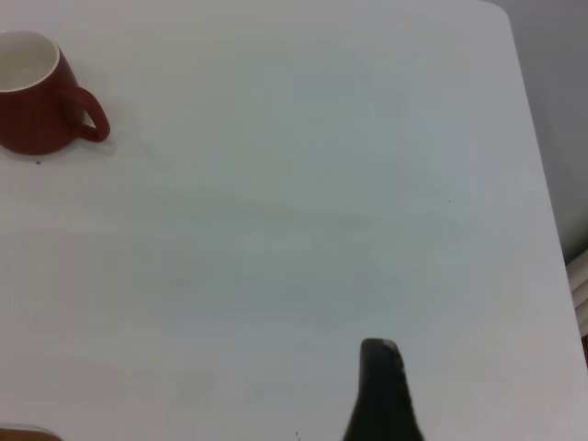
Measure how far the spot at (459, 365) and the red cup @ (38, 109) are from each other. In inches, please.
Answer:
About 16.9 in.
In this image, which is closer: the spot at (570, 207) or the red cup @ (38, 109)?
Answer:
The red cup @ (38, 109).
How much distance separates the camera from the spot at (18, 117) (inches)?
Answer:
About 19.3 in.
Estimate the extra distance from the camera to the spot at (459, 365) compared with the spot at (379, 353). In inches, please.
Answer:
About 14.6 in.
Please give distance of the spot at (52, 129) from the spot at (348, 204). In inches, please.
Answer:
About 11.4 in.
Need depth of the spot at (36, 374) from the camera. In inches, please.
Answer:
About 17.8 in.
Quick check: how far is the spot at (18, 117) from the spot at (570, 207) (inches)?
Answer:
About 36.7 in.
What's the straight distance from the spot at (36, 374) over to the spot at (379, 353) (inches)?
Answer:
About 16.3 in.
